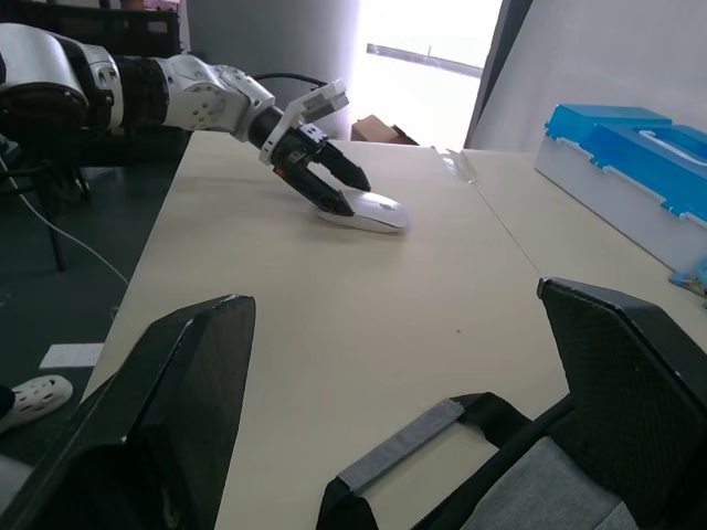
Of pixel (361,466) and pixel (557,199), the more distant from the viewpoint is pixel (557,199).
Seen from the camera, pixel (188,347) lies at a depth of 68 mm.
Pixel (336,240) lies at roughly 454 mm from the camera.
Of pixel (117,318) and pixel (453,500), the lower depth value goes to pixel (453,500).
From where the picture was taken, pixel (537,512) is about 213 mm away.
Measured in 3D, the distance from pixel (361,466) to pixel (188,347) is 219 mm.
